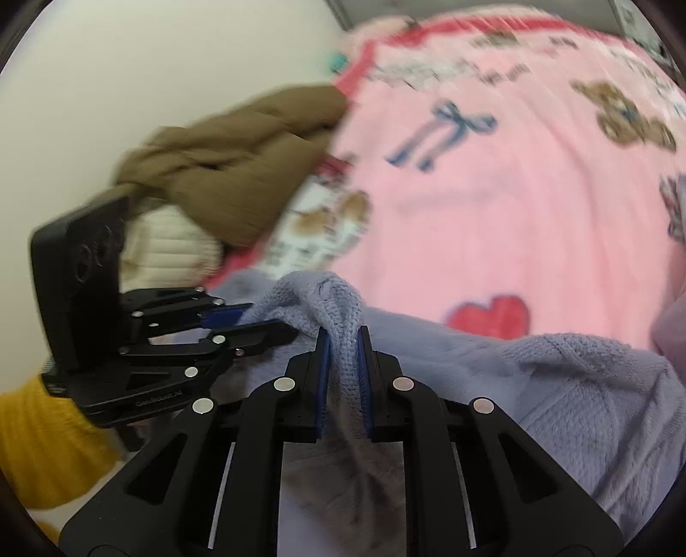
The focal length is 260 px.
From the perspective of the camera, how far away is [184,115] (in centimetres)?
54.6

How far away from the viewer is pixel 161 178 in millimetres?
339

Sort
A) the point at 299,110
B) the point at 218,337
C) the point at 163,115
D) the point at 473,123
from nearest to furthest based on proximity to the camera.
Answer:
the point at 218,337 → the point at 473,123 → the point at 299,110 → the point at 163,115

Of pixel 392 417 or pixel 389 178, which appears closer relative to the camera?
pixel 392 417

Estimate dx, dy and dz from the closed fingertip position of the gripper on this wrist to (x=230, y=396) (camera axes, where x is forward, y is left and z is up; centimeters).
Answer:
(2.3, 7.6, -4.8)

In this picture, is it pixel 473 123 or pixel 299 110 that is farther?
pixel 299 110

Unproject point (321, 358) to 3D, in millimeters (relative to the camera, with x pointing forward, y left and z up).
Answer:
(96, 8, -33)

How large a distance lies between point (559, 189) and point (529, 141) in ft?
0.296

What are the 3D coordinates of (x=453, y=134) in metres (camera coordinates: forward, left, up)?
(0.309, -0.156, 0.192)

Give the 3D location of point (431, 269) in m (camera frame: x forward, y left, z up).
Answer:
(0.230, -0.081, 0.002)

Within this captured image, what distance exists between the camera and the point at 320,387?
8.1 cm

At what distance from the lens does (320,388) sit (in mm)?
81

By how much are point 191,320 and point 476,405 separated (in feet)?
0.553

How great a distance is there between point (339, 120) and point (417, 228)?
0.340m

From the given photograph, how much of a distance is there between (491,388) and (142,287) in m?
0.478

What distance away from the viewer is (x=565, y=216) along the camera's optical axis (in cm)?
18.0

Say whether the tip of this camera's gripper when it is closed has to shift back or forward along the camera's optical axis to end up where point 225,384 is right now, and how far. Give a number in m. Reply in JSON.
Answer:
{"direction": "forward", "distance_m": 0.025}

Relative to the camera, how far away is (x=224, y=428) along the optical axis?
0.061 m

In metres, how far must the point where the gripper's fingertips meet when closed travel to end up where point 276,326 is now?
0.038

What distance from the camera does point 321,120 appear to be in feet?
1.380

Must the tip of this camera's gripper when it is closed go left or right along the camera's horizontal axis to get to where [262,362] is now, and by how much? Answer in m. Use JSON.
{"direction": "left", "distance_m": 0.049}

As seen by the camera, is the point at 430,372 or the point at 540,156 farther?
the point at 540,156

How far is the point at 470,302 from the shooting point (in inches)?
7.72

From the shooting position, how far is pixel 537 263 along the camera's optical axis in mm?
179

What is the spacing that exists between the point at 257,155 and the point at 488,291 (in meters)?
0.339

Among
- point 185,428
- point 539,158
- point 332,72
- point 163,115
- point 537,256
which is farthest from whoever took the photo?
point 332,72

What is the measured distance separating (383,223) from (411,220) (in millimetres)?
33
